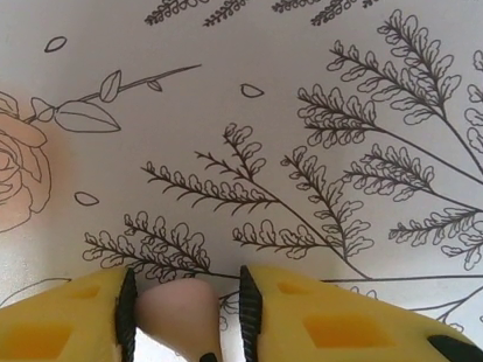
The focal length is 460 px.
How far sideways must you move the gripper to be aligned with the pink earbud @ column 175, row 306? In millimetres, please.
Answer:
left: 3 mm
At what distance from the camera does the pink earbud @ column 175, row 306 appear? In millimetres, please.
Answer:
90 mm
